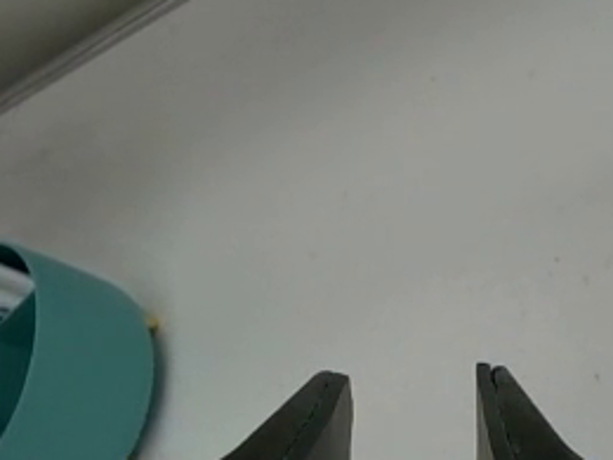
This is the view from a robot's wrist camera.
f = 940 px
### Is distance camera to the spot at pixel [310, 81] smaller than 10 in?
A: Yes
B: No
B: No

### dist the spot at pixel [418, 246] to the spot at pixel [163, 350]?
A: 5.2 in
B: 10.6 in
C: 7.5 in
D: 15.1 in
C: 7.5 in

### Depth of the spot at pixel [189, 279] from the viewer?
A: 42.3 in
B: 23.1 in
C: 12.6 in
B: 23.1 in

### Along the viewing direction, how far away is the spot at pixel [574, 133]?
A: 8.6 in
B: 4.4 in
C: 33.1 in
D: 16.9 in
D: 16.9 in

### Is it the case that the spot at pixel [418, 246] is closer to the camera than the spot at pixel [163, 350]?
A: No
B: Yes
B: Yes

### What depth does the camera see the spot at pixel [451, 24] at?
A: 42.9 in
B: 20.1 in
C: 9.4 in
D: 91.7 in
B: 20.1 in

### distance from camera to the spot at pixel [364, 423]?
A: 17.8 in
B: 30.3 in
A: 17.8 in

